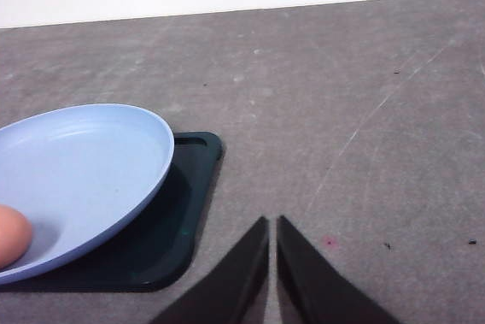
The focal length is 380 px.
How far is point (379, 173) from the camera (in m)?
0.307
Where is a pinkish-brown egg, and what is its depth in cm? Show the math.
Position in the image: (10, 226)
Edges: (11, 208), (11, 262)
Span in pixels = 262 - 208 = 54 px
True span: about 3.5 cm
Depth = focal length * true span / span in pixels = 380 * 3.5 / 54 = 24.6 cm
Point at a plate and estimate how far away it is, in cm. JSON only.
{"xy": [80, 169], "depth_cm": 33.0}
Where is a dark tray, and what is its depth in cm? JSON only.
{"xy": [149, 255], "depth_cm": 25.6}
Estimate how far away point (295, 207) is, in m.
0.285
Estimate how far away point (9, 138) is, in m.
0.351
